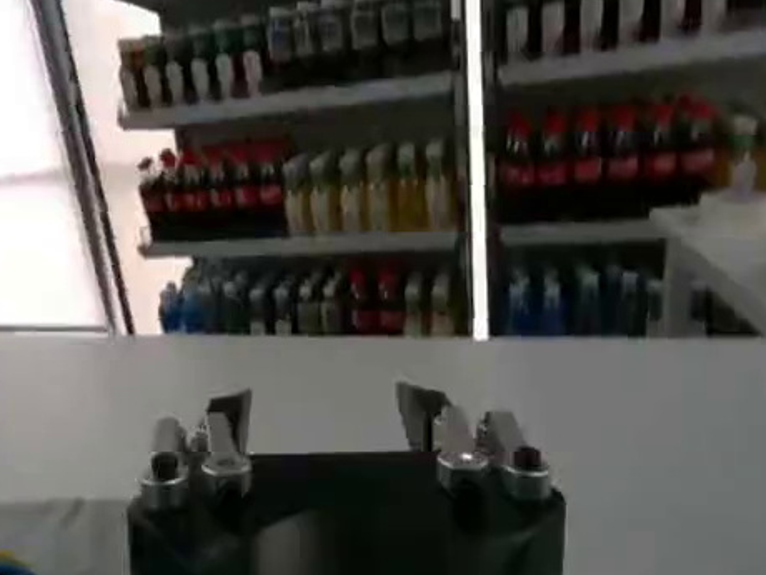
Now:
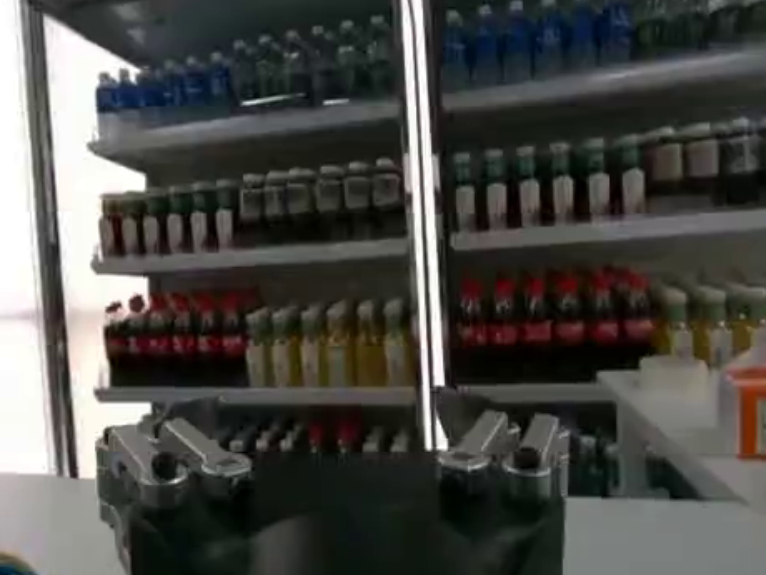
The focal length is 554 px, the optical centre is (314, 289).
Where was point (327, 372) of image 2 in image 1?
[368, 220]
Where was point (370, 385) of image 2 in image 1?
[412, 231]
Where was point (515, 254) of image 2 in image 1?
[568, 85]
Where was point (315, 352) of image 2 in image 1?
[355, 200]
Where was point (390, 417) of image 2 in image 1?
[430, 259]
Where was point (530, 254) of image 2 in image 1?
[585, 84]
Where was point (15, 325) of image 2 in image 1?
[48, 185]
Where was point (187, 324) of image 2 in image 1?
[222, 177]
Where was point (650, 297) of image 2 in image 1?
[715, 127]
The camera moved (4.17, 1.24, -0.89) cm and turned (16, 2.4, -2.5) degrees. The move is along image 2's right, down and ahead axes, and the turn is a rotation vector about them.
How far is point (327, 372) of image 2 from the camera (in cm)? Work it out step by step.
Same point in image 1: (368, 220)
Lens distortion: small
Corrected for the turn = (368, 220) rotated by (-16, -2.4, 2.5) degrees = (344, 378)
Shift in x = 344 - 327 = 17 px
Pixels from centre = 344 - 314 = 30 px
Depth = (focal length * move right - pixels from centre * move ahead) / shift = (554 * 4.17 - 30 * (-0.89)) / 17 = (2310.18 - (-26.7)) / 17 = 2336.88 / 17 = 137.5 cm
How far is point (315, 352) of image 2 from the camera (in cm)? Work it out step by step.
Same point in image 1: (355, 200)
Lens distortion: small
Corrected for the turn = (355, 200) rotated by (-16, -2.4, 2.5) degrees = (332, 357)
Shift in x = 332 - 315 = 17 px
Pixels from centre = 332 - 314 = 18 px
Depth = (focal length * move right - pixels from centre * move ahead) / shift = (554 * 4.17 - 18 * (-0.89)) / 17 = (2310.18 - (-16.02)) / 17 = 2326.2 / 17 = 136.8 cm
